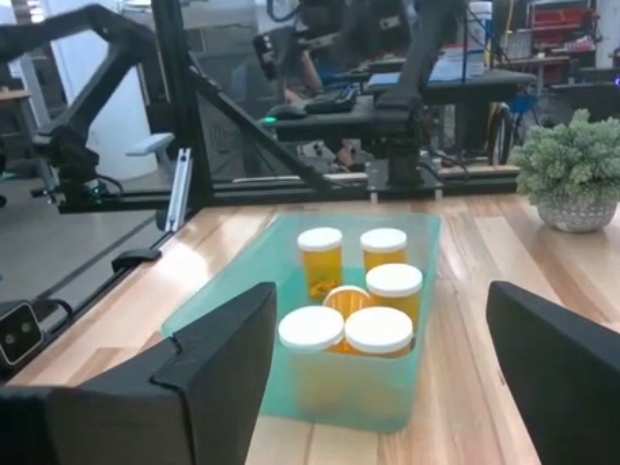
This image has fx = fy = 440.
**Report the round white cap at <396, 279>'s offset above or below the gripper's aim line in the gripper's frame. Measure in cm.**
Down: 11.0 cm

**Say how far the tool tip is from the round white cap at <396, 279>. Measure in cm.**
Around 24.4 cm

